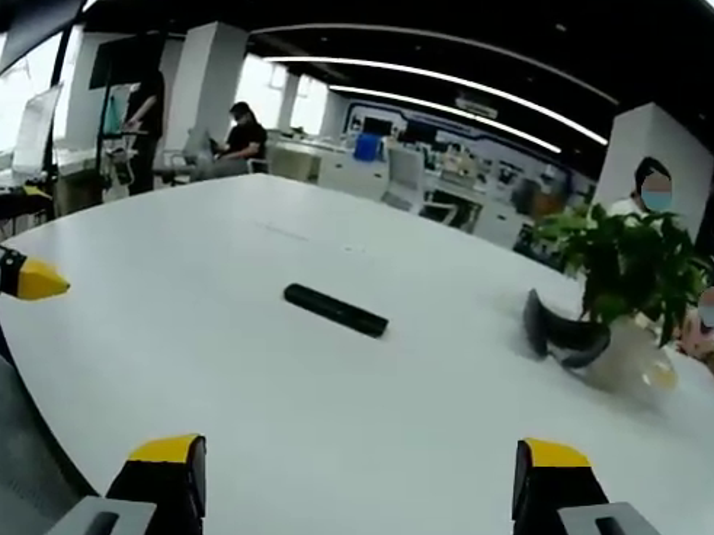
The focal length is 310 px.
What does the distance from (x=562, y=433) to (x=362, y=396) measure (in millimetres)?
255

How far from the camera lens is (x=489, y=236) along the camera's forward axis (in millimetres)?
2569

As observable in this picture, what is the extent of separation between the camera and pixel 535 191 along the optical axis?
9.169ft

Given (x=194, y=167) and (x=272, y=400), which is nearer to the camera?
(x=272, y=400)

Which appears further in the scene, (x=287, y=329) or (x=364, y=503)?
(x=287, y=329)

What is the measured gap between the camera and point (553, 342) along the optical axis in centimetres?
42.8

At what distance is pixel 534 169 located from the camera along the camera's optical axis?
458.6 cm

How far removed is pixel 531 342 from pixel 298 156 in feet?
9.540

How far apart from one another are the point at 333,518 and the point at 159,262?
44.8cm

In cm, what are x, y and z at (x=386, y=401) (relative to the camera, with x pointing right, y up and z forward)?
(2.9, -13.5, 28.5)

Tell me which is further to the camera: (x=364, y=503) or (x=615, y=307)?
(x=615, y=307)

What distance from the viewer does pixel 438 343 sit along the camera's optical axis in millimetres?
402

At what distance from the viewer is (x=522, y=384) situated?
0.351 m

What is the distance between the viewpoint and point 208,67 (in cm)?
298.7

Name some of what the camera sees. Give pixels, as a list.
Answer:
- plant (633, 262)

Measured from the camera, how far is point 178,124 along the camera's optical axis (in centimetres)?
315.2

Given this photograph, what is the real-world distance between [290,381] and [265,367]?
0.031 m

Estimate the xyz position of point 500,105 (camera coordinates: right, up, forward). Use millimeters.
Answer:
(2554, 2970, 4515)
